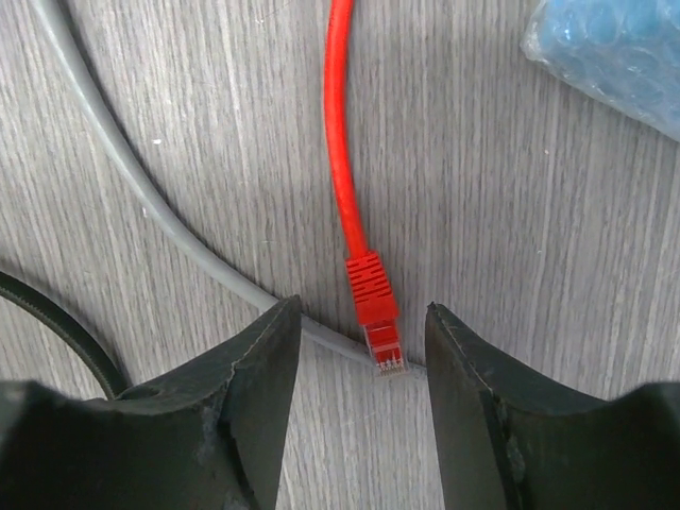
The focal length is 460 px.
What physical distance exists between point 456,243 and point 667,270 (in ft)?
0.261

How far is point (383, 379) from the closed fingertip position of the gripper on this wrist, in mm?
36

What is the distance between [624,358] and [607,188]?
6.8 cm

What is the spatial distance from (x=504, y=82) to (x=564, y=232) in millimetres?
54

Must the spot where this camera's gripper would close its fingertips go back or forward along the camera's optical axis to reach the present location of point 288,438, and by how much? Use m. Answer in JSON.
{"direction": "forward", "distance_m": 0.027}

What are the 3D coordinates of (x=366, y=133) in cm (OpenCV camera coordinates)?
(0.8, -3.7, 14.0)

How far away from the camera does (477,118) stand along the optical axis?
0.457 feet

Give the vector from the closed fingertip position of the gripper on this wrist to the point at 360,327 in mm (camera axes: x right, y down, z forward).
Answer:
(1, 8, 12)

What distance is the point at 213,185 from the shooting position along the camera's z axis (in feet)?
0.475

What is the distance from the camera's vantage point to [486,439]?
0.212ft

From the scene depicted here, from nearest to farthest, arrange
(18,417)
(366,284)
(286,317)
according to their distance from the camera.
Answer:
(18,417)
(286,317)
(366,284)

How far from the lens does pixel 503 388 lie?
76mm

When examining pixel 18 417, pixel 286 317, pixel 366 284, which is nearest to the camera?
pixel 18 417

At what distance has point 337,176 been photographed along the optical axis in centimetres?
14.0

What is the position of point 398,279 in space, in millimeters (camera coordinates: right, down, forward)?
(20, 9, 156)

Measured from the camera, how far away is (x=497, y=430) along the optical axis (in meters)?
0.060

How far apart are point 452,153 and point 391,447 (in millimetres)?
115

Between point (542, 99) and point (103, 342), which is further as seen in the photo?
point (103, 342)

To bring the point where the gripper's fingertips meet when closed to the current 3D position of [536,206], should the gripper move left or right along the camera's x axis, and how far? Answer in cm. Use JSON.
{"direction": "right", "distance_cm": 5.8}

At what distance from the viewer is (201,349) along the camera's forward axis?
0.163 metres

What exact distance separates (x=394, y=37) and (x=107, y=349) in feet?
0.454

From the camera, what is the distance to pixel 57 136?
0.140 meters

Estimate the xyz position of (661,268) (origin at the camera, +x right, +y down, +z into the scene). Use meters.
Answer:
(0.115, 0.005, 0.157)

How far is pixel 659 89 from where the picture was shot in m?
0.104

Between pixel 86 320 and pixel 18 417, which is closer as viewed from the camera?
pixel 18 417

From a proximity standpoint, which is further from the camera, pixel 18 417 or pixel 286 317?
pixel 286 317

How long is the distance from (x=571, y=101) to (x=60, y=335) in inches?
6.99
